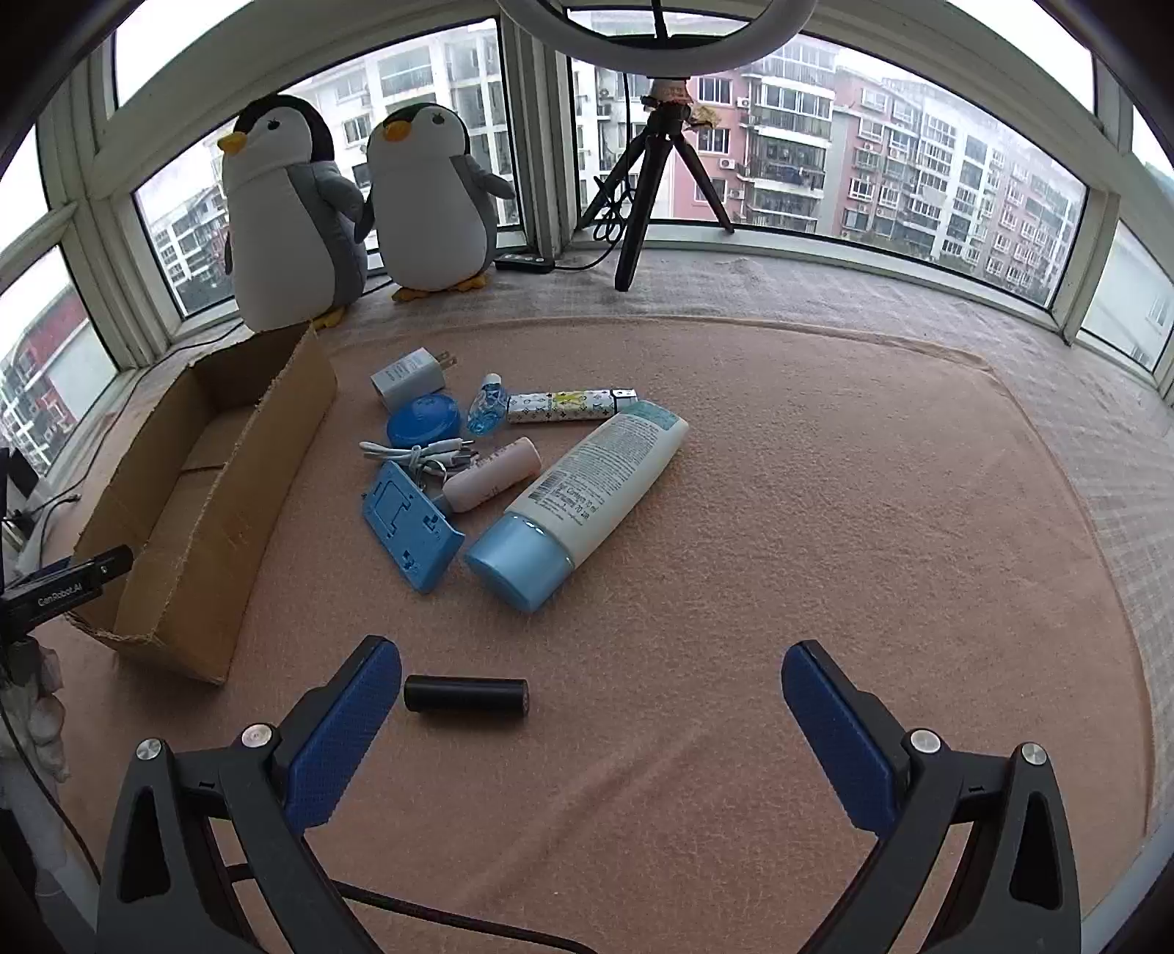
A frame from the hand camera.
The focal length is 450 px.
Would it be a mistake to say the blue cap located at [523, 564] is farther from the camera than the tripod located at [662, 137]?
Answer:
yes
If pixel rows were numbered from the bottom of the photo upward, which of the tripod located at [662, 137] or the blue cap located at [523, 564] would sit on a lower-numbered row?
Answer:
the blue cap
